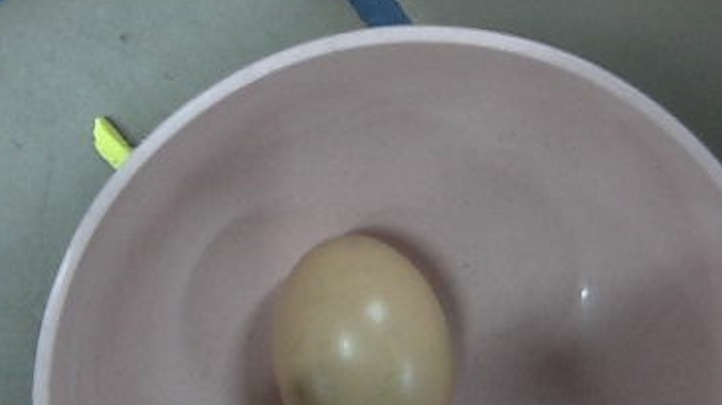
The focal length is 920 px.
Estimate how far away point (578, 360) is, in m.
0.230
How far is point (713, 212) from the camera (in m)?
0.181
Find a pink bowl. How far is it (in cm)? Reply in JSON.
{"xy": [604, 271], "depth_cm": 22.2}
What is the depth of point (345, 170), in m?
0.229
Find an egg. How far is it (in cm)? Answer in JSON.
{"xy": [362, 354], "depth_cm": 20.9}
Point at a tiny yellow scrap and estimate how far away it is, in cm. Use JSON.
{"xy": [107, 143], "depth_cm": 24.0}
